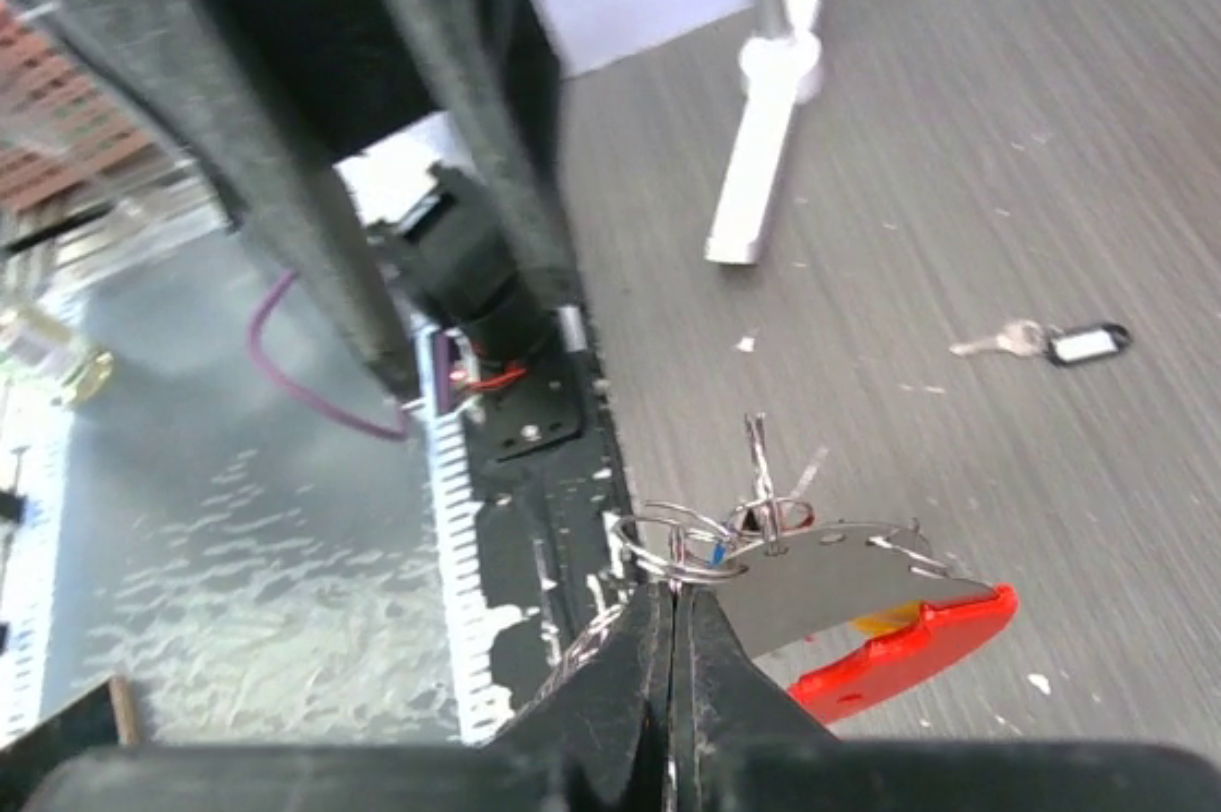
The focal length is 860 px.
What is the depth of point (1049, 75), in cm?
59.2
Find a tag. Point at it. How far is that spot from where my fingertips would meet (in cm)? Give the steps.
Where the fingertips would meet: pixel (674, 603), depth ≈ 14.9 cm
Tag: pixel (1075, 348), depth ≈ 50.5 cm
Forward = object depth − fingertip depth = 50.5 − 14.9 = 35.6 cm
Right of the fingertips ≈ 23.2 cm
Down from the fingertips ≈ -10.8 cm
Distance = √(forward² + right² + down²) = √(35.6² + 23.2² + (-10.8)²) = 43.8 cm
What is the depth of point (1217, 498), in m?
0.45
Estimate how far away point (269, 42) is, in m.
0.16
